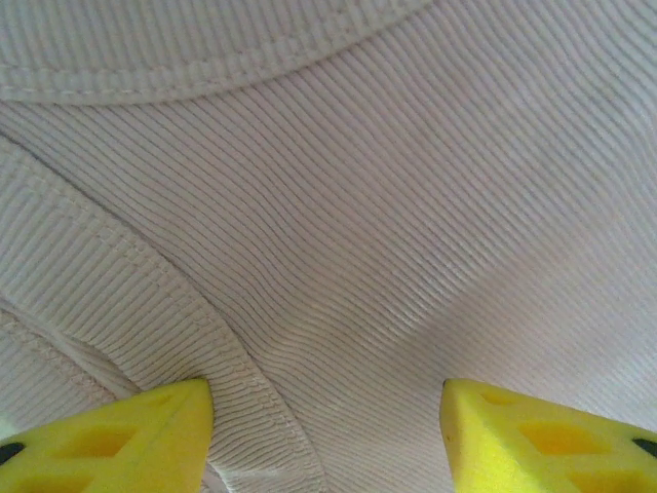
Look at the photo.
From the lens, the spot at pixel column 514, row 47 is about 7.0 centimetres away.
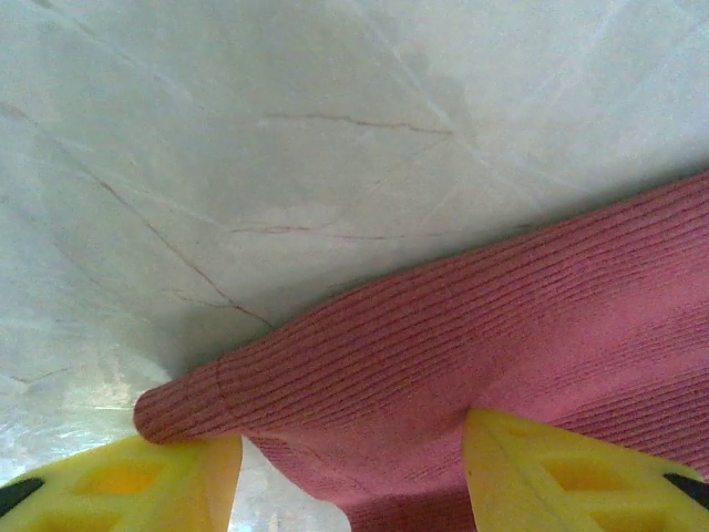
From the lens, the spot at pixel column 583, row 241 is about 7.0 centimetres away.
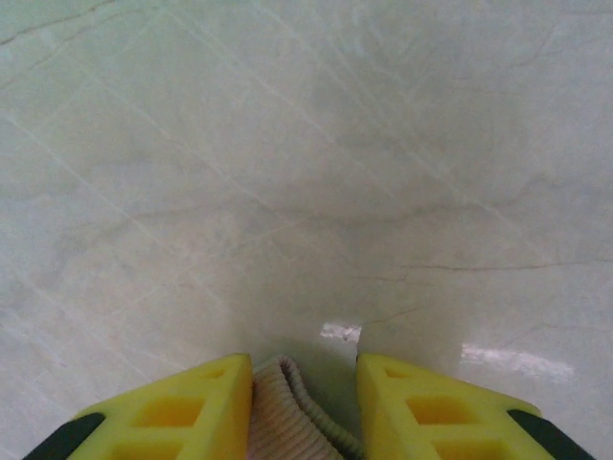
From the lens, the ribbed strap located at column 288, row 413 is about 8.7 centimetres away.
